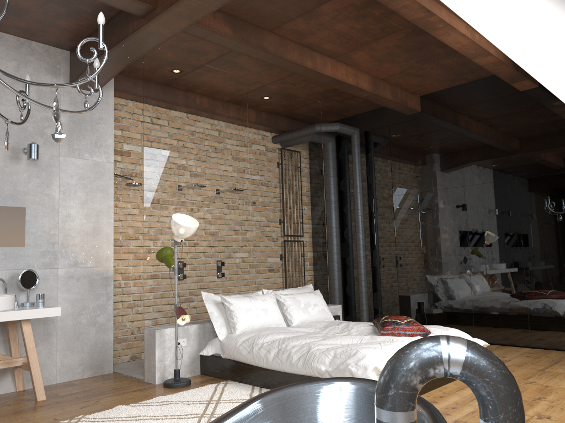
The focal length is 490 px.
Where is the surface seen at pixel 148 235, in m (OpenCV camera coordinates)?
(-1.33, 0.24, 4.85)

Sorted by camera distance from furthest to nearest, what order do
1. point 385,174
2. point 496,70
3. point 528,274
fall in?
point 385,174
point 528,274
point 496,70

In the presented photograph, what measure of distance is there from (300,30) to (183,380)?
11.6ft

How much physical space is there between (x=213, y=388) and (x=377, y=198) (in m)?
4.05

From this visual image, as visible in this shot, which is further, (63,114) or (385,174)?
(385,174)

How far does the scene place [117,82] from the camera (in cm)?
571

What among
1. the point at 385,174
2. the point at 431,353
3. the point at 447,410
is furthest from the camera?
the point at 385,174

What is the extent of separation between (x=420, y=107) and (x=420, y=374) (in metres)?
6.25

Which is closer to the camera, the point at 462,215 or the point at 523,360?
the point at 523,360

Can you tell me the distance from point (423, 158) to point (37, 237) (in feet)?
16.1

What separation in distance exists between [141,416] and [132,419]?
0.06 meters

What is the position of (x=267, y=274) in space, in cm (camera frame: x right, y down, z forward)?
(-18, 77, 595)

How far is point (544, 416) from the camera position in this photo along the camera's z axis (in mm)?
3283

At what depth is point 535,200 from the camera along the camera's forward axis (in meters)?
5.77

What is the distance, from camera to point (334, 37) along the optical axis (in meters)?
5.00

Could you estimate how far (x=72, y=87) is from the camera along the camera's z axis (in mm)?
5101

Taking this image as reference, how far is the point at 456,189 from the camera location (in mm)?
6466

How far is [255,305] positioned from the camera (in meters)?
5.00

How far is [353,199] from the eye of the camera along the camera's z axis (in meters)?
7.64

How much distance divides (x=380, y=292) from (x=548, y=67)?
6408mm

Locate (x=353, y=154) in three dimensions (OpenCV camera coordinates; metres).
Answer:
(1.08, -0.86, 7.36)

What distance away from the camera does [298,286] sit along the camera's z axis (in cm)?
632

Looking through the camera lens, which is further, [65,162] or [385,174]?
[385,174]
